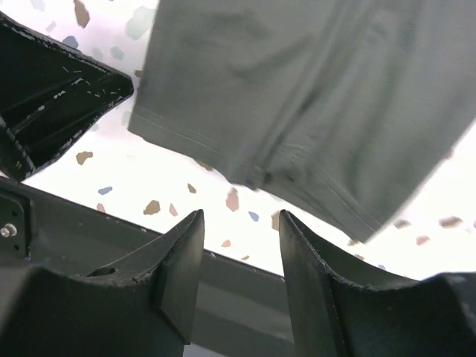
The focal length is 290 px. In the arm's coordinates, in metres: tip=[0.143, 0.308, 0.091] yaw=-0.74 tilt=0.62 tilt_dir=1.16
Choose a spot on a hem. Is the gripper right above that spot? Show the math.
Hem: pixel (245, 160)
Going straight down, the gripper lands at: (262, 182)
Offset right in the image ≈ -0.011 m
Offset up in the image ≈ 0.017 m
Image right, in the arm's axes = (cos(yaw), sin(yaw)) = (cos(-0.74), sin(-0.74)) = (0.738, -0.674)
Image up, in the arm's axes = (-sin(yaw), cos(yaw)) = (0.674, 0.738)
Move = offset right × image right + offset up × image up = -0.011 × (0.738, -0.674) + 0.017 × (0.674, 0.738) = (0.003, 0.020) m
Goal = tip + move = (0.143, 0.308) + (0.003, 0.020) = (0.146, 0.328) m
Length of the move = √(0.003² + 0.020²) = 0.02022 m
Lined up (within 0.02 m)? 0.02022 ≥ 0.02, so no
